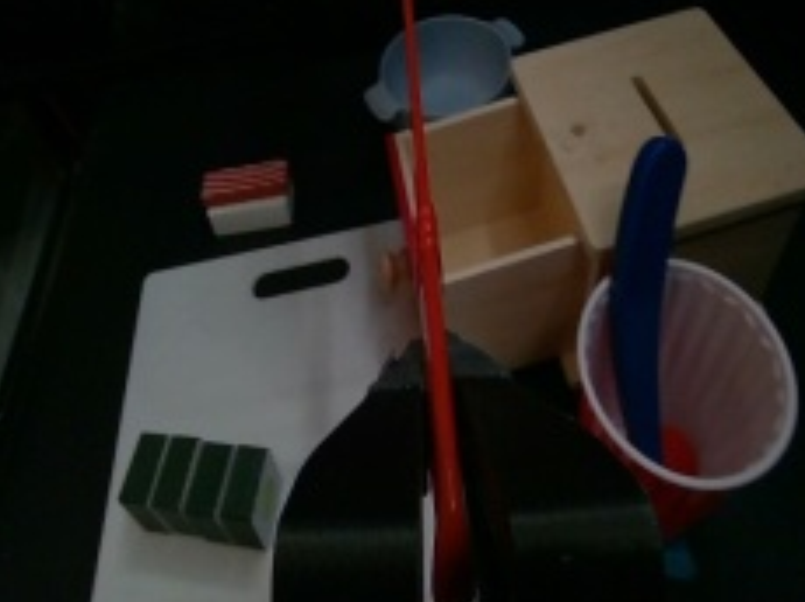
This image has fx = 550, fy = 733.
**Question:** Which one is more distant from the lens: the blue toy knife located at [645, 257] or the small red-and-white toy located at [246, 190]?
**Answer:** the small red-and-white toy

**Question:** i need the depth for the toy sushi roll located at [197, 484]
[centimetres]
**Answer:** 33 cm

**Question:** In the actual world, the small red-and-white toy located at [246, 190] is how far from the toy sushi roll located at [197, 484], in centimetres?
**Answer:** 21 cm

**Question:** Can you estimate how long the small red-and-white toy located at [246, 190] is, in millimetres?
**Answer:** 80 mm

